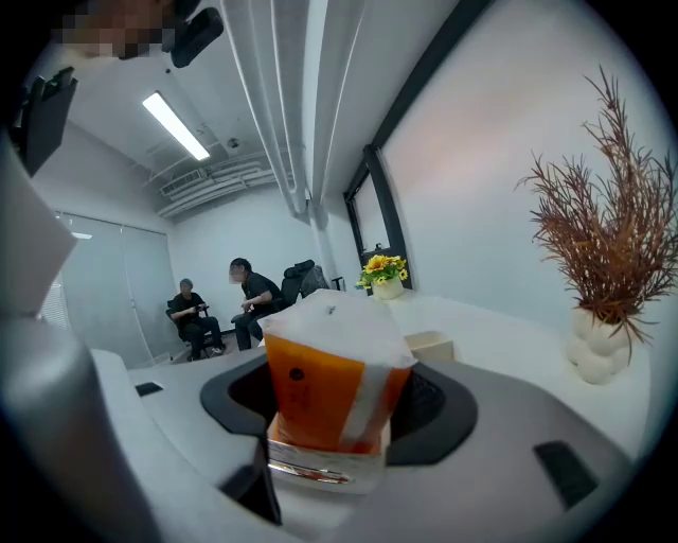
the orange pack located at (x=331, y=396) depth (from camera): 68 millimetres
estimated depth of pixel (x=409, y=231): 1122 millimetres
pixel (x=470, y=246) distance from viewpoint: 647 millimetres
